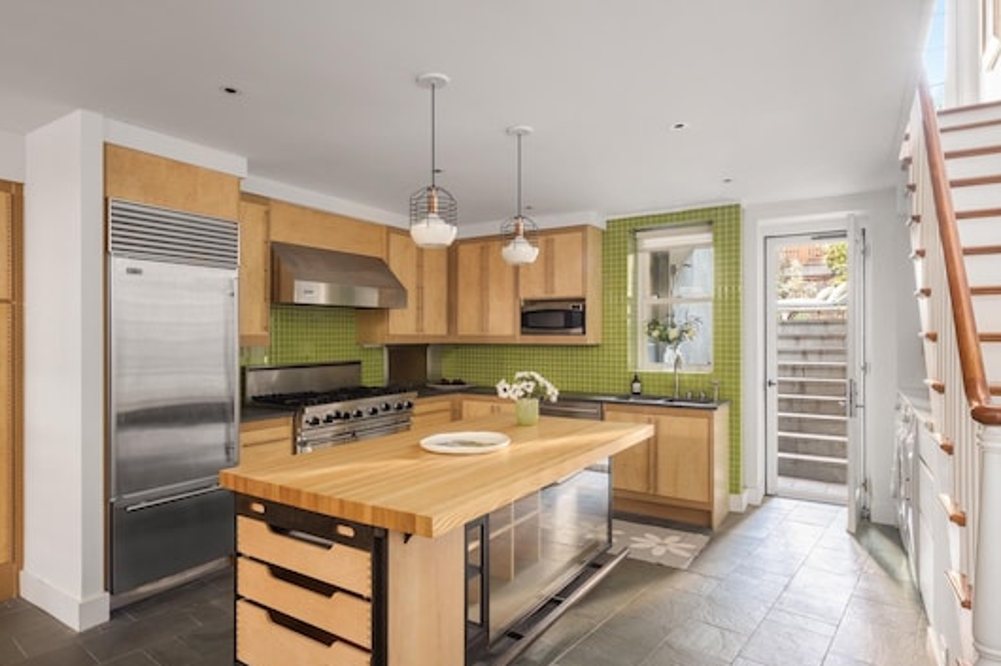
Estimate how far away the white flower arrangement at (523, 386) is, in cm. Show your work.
Edges: (495, 388), (559, 391)
Physical size ~ 35.6 cm
Size in pixels = sqrt((559 - 495)**2 + (391 - 388)**2) = 64 px
Focal length ~ 620 px
Depth = focal length * physical size / size in pixels = 620 * 35.6 / 64 = 344.9 cm
